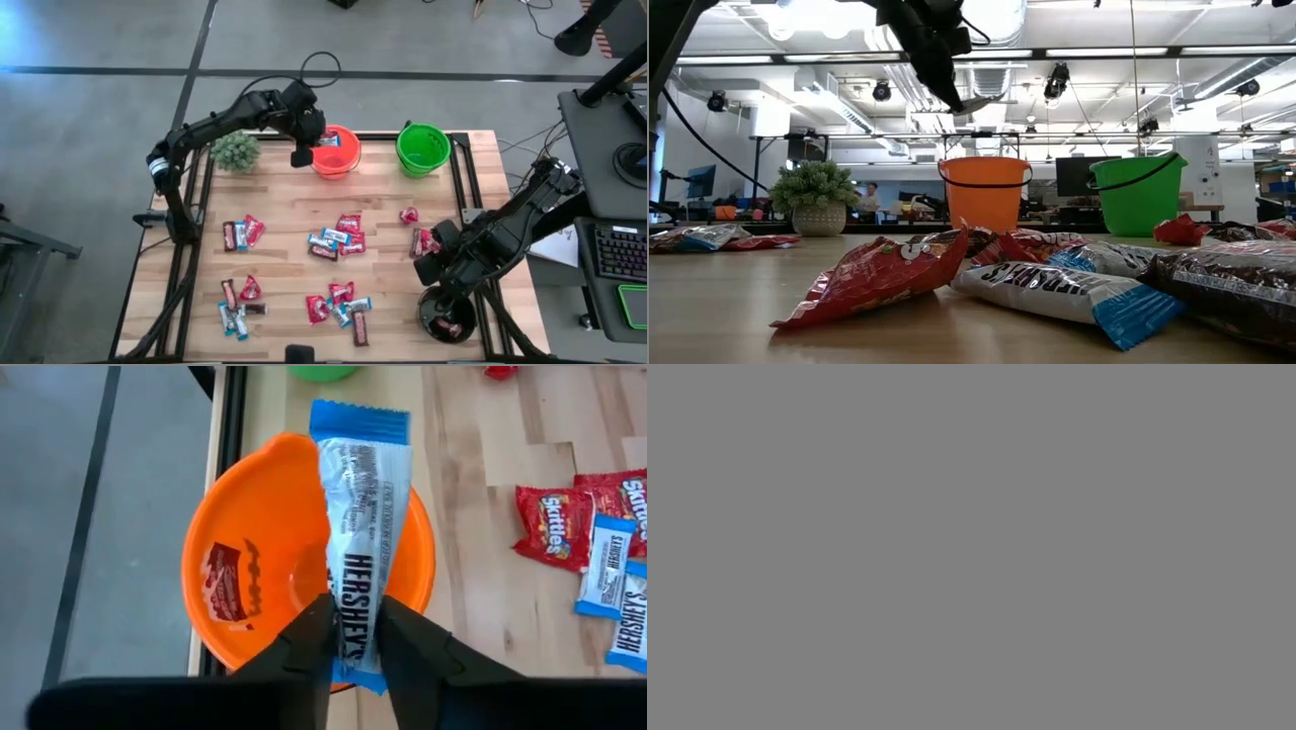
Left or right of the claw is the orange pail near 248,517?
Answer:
left
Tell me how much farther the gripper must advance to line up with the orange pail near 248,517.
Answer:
16.6 cm
